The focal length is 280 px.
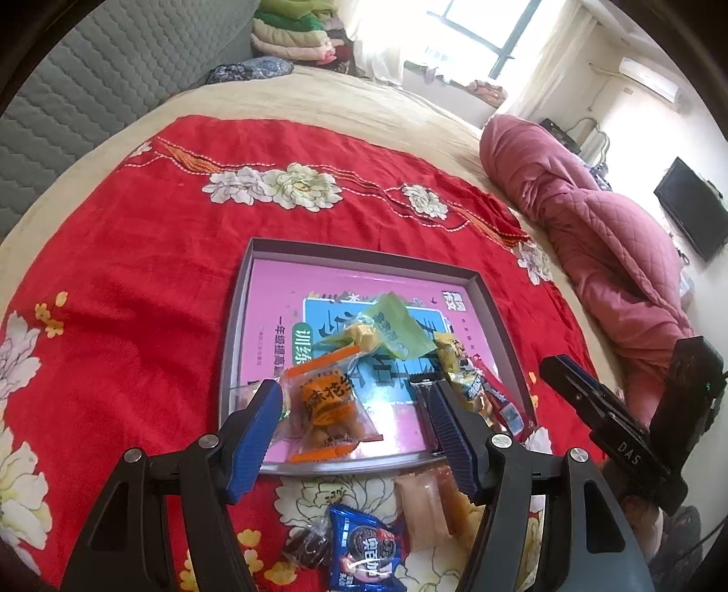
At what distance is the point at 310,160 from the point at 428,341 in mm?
382

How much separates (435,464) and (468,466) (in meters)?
0.18

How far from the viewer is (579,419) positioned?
0.31m

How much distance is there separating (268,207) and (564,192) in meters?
0.75

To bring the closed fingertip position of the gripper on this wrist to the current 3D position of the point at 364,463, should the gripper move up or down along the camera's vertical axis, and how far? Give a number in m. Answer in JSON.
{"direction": "down", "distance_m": 0.084}

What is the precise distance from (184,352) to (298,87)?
1.04m

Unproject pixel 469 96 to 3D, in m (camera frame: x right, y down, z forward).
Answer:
(1.123, -2.175, 2.048)

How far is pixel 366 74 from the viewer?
170.5 centimetres

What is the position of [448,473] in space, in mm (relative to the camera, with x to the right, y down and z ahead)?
(81, 144, 211)

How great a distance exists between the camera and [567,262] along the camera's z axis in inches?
23.49

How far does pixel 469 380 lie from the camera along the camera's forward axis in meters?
0.27

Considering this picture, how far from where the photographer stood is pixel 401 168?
1.737 feet

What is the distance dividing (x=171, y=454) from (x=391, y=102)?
1355 millimetres

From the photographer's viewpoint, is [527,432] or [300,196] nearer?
[527,432]

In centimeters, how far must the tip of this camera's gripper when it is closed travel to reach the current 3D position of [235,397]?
11.8

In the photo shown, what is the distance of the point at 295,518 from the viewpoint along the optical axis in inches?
6.61

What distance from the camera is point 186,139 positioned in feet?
1.25

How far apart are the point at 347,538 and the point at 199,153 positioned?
551 millimetres

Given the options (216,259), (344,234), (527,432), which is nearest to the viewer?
(527,432)

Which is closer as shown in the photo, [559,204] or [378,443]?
[378,443]

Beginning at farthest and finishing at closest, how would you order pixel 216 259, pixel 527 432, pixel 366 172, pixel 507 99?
pixel 507 99
pixel 366 172
pixel 216 259
pixel 527 432

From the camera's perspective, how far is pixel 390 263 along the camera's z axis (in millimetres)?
335

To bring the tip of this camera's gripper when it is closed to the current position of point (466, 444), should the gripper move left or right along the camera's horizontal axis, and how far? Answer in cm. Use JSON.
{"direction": "right", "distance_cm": 3.3}

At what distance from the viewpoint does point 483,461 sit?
6.5cm

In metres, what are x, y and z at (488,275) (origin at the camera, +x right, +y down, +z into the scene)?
(0.210, -0.059, 0.416)

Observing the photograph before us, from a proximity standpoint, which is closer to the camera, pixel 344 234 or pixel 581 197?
pixel 344 234

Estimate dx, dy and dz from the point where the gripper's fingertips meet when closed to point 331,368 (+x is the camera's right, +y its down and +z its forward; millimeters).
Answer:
(-21, 9, 84)
